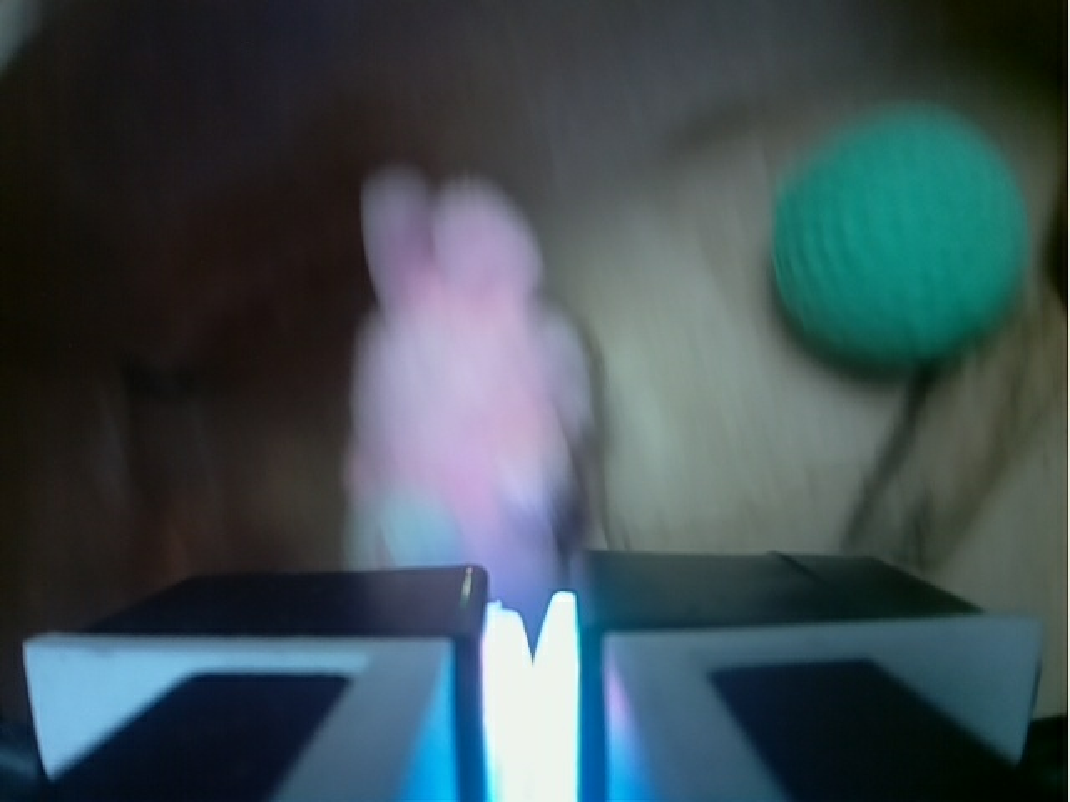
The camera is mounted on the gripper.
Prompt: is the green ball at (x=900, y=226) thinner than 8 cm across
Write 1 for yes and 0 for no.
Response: 1

